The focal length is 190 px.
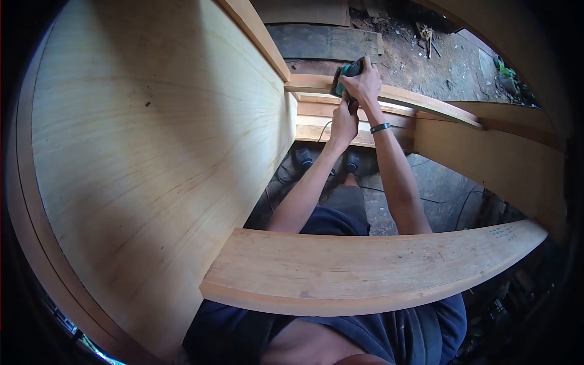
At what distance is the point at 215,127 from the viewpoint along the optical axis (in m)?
0.159

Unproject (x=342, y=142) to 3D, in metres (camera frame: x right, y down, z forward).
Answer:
(0.112, -0.086, 0.410)

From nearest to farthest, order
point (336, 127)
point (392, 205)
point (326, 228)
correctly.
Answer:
point (392, 205) → point (336, 127) → point (326, 228)

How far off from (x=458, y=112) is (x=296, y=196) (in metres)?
0.739

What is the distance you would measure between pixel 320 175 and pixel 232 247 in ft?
0.851

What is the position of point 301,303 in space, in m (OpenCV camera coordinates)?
(0.007, 0.103, 0.131)

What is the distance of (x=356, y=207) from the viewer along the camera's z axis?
721 mm

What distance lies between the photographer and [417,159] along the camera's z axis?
1271 mm

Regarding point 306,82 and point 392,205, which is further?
point 306,82

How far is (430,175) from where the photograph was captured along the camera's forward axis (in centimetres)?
129.9

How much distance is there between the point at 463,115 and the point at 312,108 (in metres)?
0.957

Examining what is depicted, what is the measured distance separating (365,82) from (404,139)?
3.599 feet

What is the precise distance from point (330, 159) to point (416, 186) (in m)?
0.195

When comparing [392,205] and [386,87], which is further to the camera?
[386,87]

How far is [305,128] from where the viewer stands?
1263 mm

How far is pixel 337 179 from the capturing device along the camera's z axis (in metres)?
1.348

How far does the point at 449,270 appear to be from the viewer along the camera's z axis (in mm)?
138

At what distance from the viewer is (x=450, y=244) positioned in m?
0.182

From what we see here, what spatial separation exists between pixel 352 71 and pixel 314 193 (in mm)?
320

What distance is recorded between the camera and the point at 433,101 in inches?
20.72

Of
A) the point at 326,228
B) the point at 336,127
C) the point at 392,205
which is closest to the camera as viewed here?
the point at 392,205

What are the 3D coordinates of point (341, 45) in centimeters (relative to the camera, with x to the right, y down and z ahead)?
(36.1, -100.7, 110.2)
